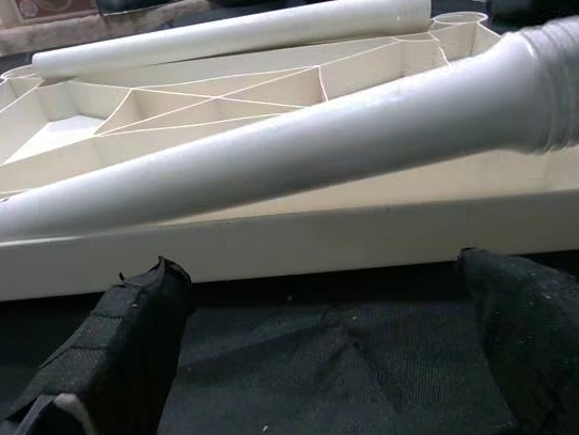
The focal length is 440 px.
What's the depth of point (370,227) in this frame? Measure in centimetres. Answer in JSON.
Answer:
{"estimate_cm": 18.5}
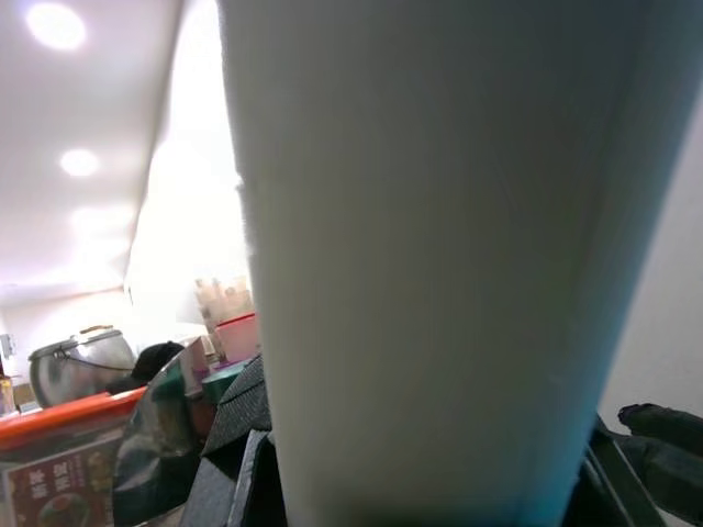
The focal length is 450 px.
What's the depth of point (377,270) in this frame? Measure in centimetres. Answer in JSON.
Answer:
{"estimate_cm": 4.6}
